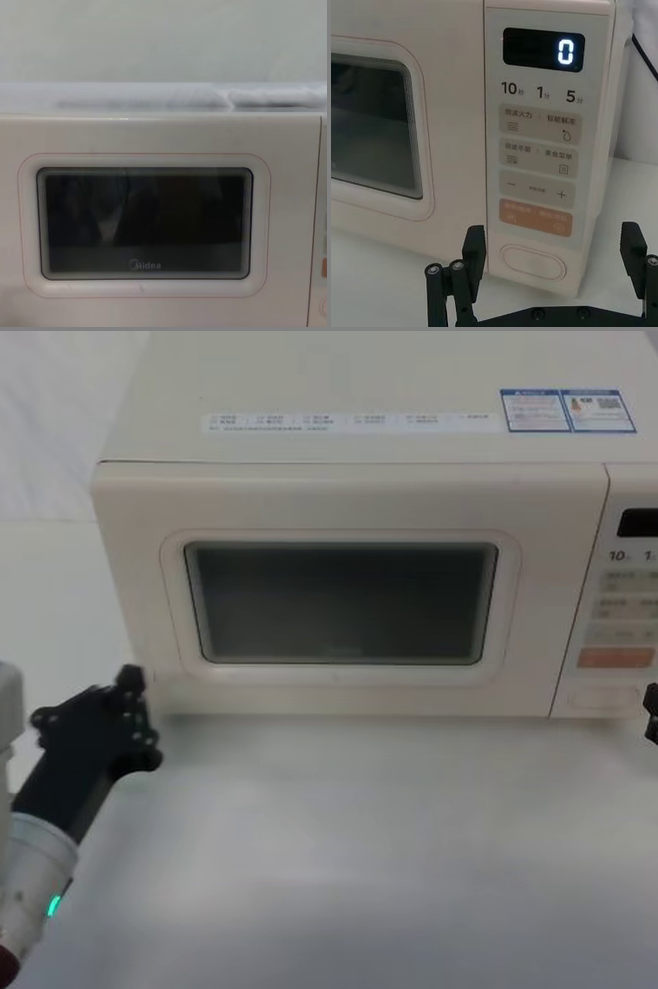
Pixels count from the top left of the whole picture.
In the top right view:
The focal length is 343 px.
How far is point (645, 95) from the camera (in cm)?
50.4
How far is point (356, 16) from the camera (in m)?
0.25
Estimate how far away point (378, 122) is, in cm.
28.7
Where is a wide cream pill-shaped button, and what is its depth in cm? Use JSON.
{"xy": [533, 262], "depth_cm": 28.4}
